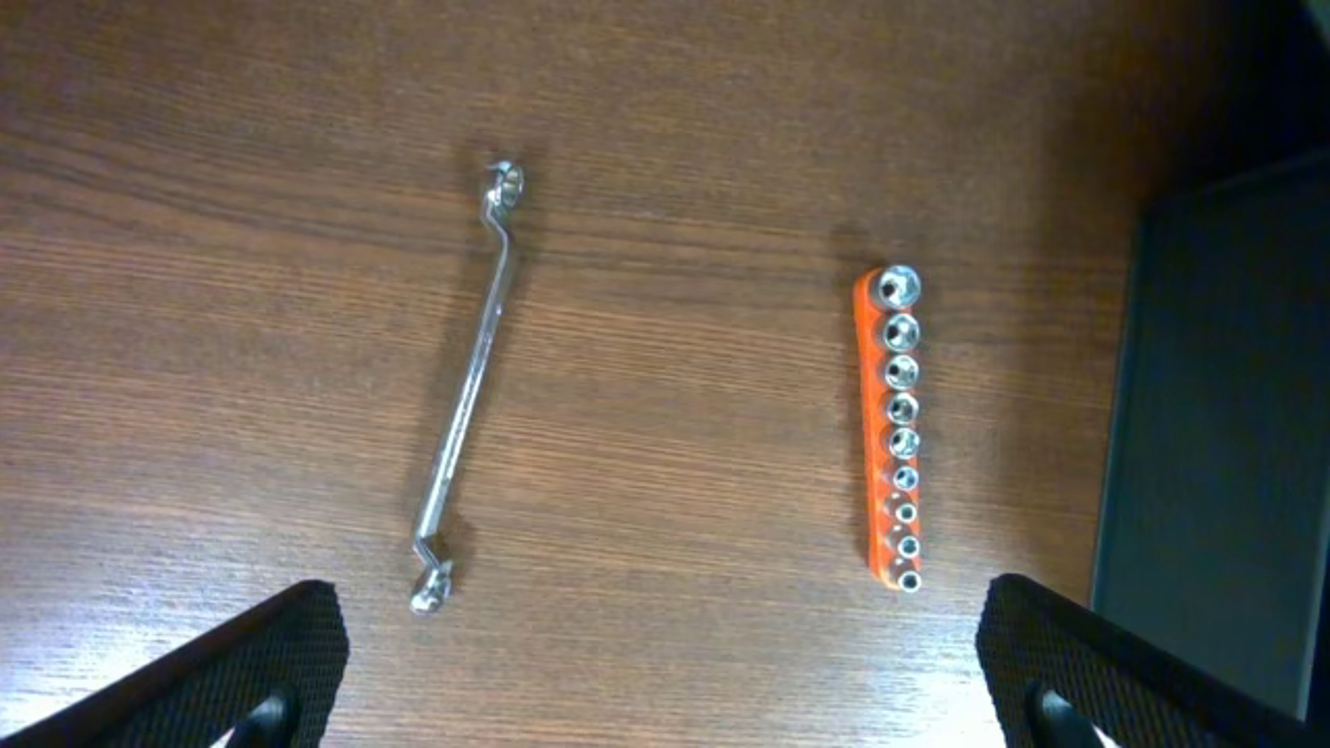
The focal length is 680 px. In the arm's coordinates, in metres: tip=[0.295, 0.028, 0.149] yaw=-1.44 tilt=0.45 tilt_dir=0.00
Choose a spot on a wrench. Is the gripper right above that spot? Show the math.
Wrench: pixel (501, 196)
Spot straight below the gripper: (637, 459)
Offset right in the picture ≈ -0.049 m
Offset up in the picture ≈ 0.095 m
Picture right, in the arm's axes = (cos(yaw), sin(yaw)) = (cos(-1.44), sin(-1.44)) = (0.130, -0.991)
Picture up, in the arm's axes = (-sin(yaw), cos(yaw)) = (0.991, 0.130)
Move = offset right × picture right + offset up × picture up = -0.049 × (0.130, -0.991) + 0.095 × (0.991, 0.130) = (0.088, 0.061) m
Target = tip + move = (0.295, 0.028) + (0.088, 0.061) = (0.383, 0.089) m
Length of the move = √(0.088² + 0.061²) = 0.107 m
Lined up (within 0.02 m)? 0.107 ≥ 0.02, so no
